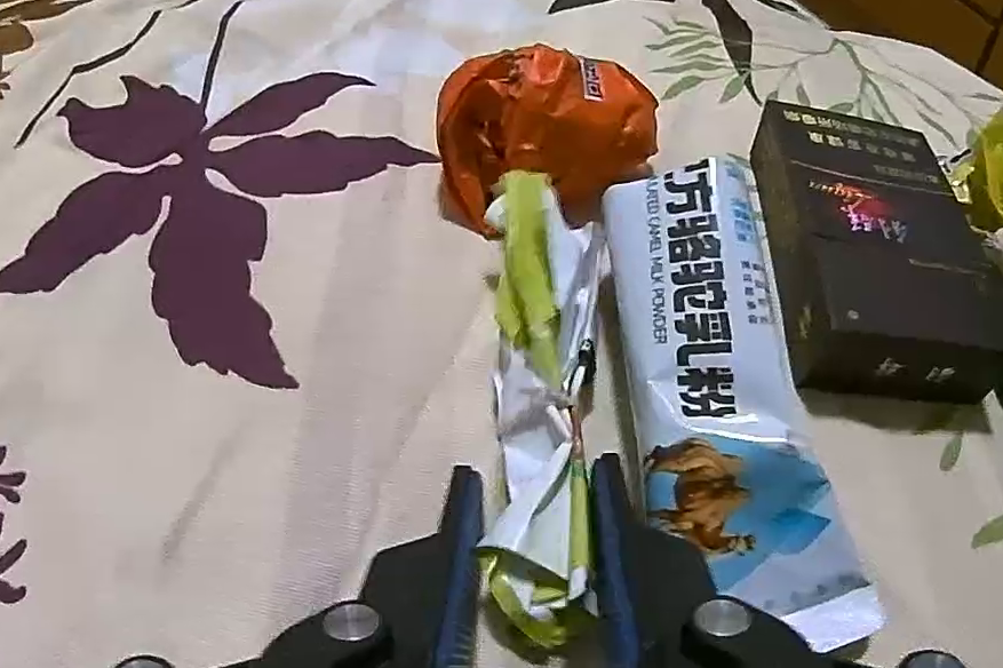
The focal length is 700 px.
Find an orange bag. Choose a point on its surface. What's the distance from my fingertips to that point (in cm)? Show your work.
Where the fingertips would meet: at (532, 497), depth ≈ 13.1 cm
Orange bag: at (578, 120), depth ≈ 15.6 cm
Ahead = object depth - fingertip depth = 15.6 - 13.1 = 2.5 cm
Right of the fingertips ≈ 1.0 cm
Down from the fingertips ≈ -7.9 cm
Straight-line distance = √(ahead² + right² + down²) = √(2.5² + 1.0² + (-7.9)²) = 8.3 cm
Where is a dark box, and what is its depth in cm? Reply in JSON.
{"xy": [896, 301], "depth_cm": 14.0}
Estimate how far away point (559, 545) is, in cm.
10.8
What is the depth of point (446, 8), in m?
0.242
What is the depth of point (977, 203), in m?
0.170
